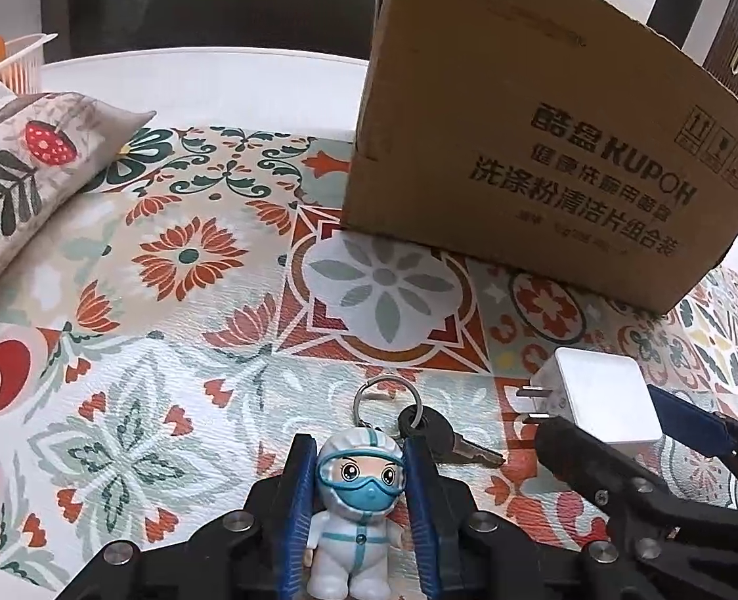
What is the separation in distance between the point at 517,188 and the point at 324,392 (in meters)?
0.12

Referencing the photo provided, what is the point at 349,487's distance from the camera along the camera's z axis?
3.85 inches

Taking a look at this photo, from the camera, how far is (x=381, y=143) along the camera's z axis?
0.538 ft

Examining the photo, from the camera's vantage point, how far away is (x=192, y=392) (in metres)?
0.13

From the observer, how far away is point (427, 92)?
14.4 centimetres

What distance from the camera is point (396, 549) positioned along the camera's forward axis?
108 mm

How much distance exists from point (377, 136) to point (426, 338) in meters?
0.09

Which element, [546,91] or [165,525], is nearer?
[165,525]

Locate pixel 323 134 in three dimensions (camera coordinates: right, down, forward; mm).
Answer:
(-33, -123, 280)

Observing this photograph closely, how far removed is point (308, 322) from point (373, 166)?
0.07 metres

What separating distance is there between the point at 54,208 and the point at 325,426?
181 millimetres

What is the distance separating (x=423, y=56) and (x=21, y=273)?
0.20m

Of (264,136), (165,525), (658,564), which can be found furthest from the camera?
(264,136)

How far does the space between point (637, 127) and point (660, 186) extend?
0.122ft

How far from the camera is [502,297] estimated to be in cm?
19.6

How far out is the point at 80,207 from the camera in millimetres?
182

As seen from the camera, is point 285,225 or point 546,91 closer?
point 546,91

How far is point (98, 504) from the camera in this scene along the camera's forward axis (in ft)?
0.31

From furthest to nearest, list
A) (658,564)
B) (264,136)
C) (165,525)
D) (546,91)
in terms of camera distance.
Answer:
(264,136) > (546,91) > (165,525) > (658,564)

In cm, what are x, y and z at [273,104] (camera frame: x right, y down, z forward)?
(-8.0, -17.0, 31.1)

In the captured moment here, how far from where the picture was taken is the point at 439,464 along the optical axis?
130 mm

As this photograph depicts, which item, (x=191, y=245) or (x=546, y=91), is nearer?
(x=546, y=91)

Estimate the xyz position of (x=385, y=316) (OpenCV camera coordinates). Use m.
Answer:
(0.007, 0.007, 0.171)
